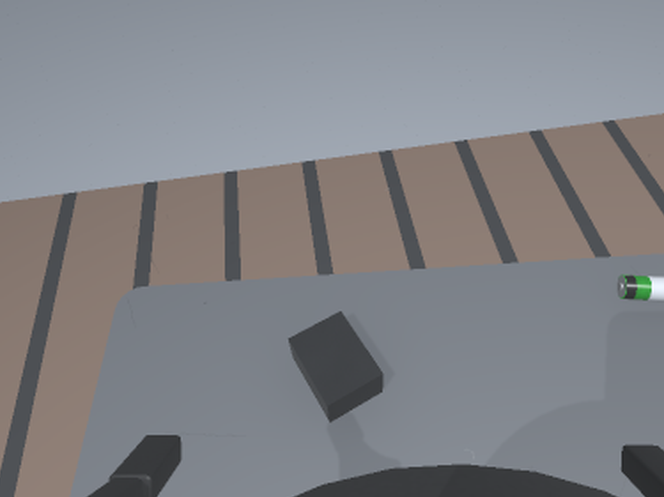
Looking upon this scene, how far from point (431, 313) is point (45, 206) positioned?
282 millimetres

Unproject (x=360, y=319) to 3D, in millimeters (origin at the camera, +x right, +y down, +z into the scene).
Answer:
(17, 42, 327)

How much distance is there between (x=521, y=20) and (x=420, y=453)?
5.358 feet

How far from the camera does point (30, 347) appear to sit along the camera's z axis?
0.33m

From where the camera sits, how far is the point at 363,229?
368mm

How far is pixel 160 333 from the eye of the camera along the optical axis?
0.33 m

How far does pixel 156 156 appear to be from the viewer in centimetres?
134.8

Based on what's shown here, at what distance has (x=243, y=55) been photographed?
1.58 metres

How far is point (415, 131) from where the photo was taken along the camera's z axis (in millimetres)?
1348

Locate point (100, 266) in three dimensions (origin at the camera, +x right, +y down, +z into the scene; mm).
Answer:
(-151, 11, 362)

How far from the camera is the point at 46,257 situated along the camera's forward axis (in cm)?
37.0

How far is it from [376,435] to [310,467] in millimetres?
37

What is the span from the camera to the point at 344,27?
1643 mm

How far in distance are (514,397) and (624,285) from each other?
96 millimetres
